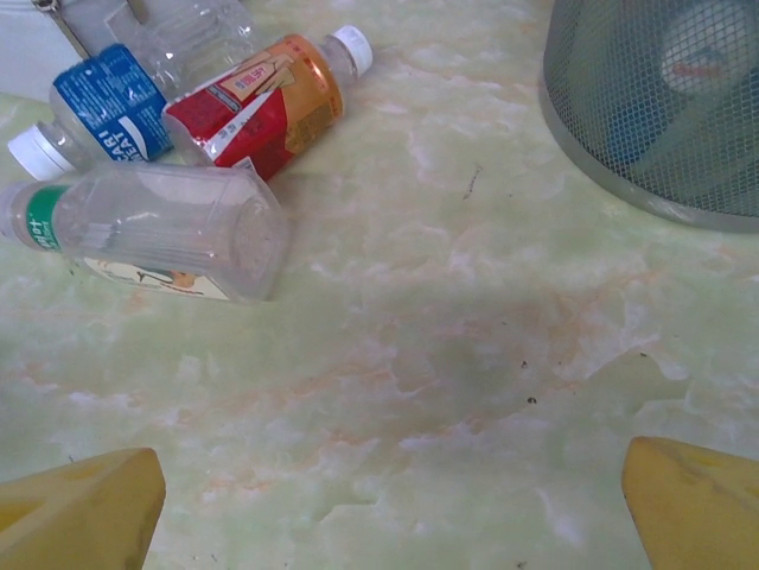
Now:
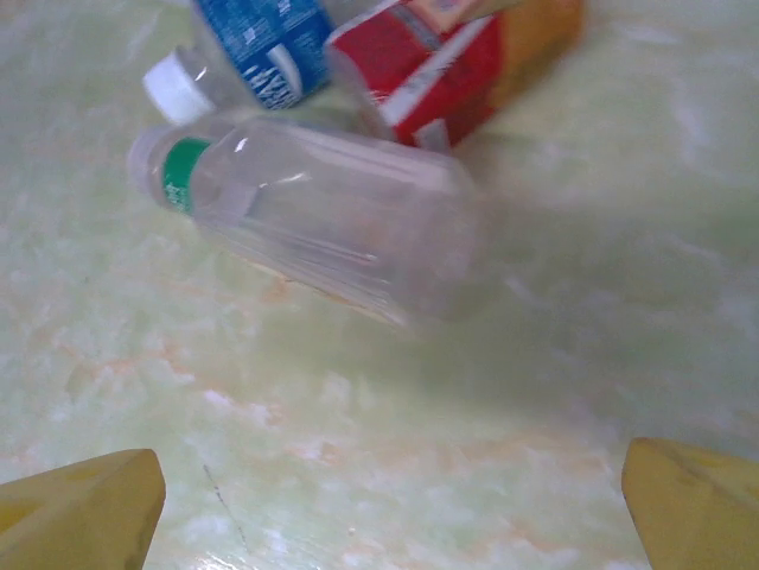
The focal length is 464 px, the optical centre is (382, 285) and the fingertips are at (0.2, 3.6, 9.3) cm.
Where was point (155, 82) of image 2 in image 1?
[18, 147]
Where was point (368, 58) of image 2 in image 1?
[191, 118]
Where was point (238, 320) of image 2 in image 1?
[100, 331]
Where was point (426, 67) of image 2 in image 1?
[232, 121]
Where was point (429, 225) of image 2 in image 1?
[241, 212]
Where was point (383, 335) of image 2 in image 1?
[225, 318]
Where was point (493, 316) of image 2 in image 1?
[306, 291]
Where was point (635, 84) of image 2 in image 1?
[385, 137]
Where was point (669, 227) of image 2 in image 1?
[415, 218]
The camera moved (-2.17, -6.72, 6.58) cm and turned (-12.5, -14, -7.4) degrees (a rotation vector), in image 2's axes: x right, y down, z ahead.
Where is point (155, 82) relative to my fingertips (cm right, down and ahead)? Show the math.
Same point in image 1: (18, 147)
Lens distortion: small
Without the rotation = (18, 147) rotated by (12.5, 14, 7.4) degrees = (175, 19)
Disparity in y = 19 - 82 = -63 px
Pixels from centre = 19 - 285 = -266 px
Depth = (focal length * move down - pixels from centre * move ahead) / disparity = (464 * (-6.72) - (-266) * 6.58) / (-63) = (-3118.08 - (-1750.28)) / (-63) = -1367.8 / (-63) = 21.7 cm
Right of the camera: about -10.8 cm
Down from the camera: about -9.6 cm
Offset = (right, down, depth) - fingertips = (-10.8, -9.6, 21.7) - (0.2, 3.6, 9.3) = (-11.0, -13.2, 12.4) cm
Between the fingers? no
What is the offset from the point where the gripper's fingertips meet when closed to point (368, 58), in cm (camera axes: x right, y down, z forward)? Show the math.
Same point in image 1: (191, 118)
Lens distortion: small
Without the rotation = (191, 118) rotated by (12.5, 14, 7.4) degrees = (330, -10)
Disparity in y = -10 - 58 = -68 px
Pixels from centre = -10 - 285 = -295 px
Depth = (focal length * move down - pixels from centre * move ahead) / disparity = (464 * (-6.72) - (-295) * 6.58) / (-68) = (-3118.08 - (-1941.1)) / (-68) = -1176.98 / (-68) = 17.3 cm
Right of the camera = (x - centre x) * depth / focal length = (368 - 382) * 17.3 / 464 = -0.5 cm
Down from the camera = (y - centre y) * depth / focal length = (58 - 285) * 17.3 / 464 = -8.5 cm
Offset = (right, down, depth) - fingertips = (-0.5, -8.5, 17.3) - (0.2, 3.6, 9.3) = (-0.7, -12.1, 8.0) cm
Between the fingers? no
